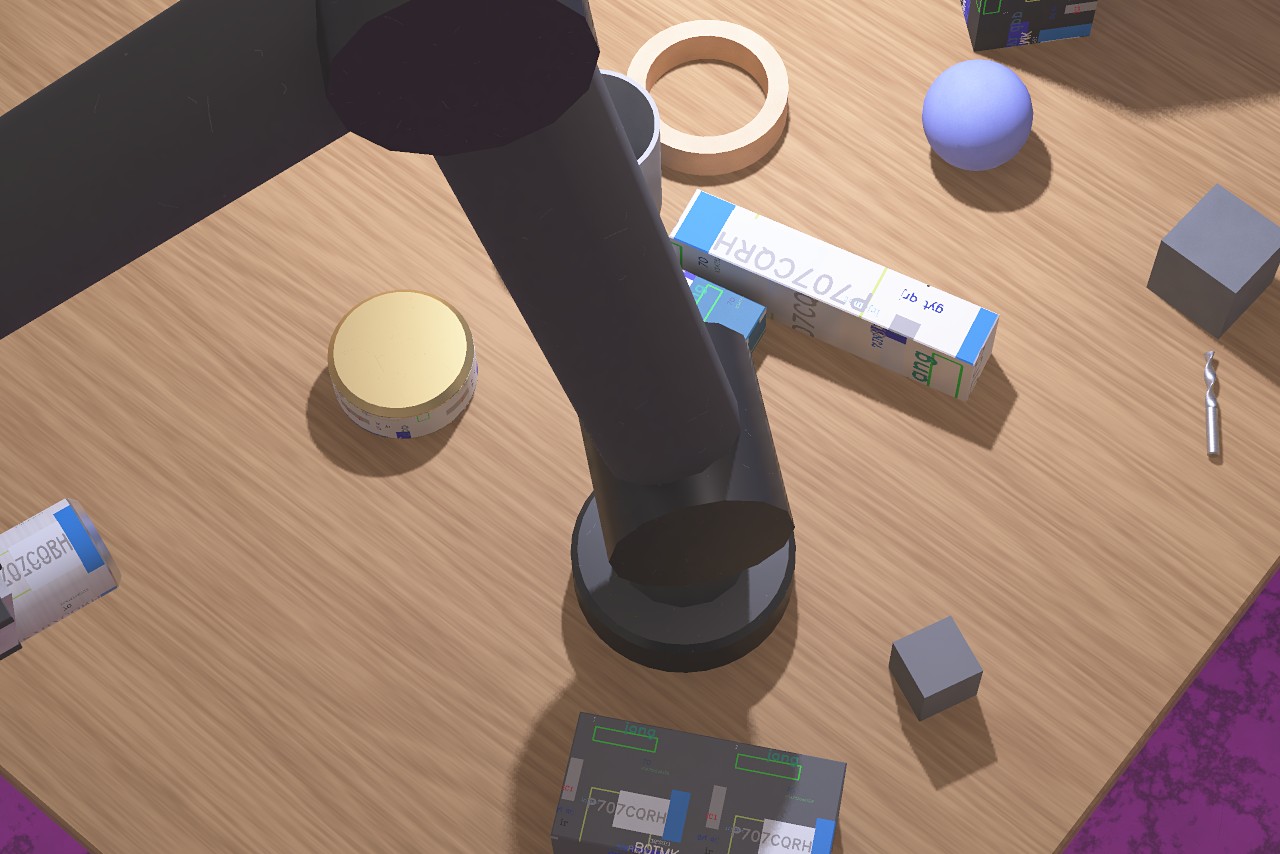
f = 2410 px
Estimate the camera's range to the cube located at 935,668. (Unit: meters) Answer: The distance from the camera to the cube located at 935,668 is 1.29 meters.
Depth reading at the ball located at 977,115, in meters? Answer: From the viewpoint of this photo, the ball located at 977,115 is 1.42 meters away.
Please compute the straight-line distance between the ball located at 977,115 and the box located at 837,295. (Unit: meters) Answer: The estimated distance from the box located at 837,295 to the ball located at 977,115 is 0.14 meters.
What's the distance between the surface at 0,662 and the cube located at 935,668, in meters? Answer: The real-world distance between the surface at 0,662 and the cube located at 935,668 is approximately 0.52 meters.
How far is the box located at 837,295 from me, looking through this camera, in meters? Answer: In this image, the depth of the box located at 837,295 is roughly 1.39 meters.
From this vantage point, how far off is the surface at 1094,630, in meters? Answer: The surface at 1094,630 is at a depth of 1.34 meters.
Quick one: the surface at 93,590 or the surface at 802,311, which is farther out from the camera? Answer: Between the surface at 802,311 and the surface at 93,590, the object deeper in the scene is the surface at 802,311.
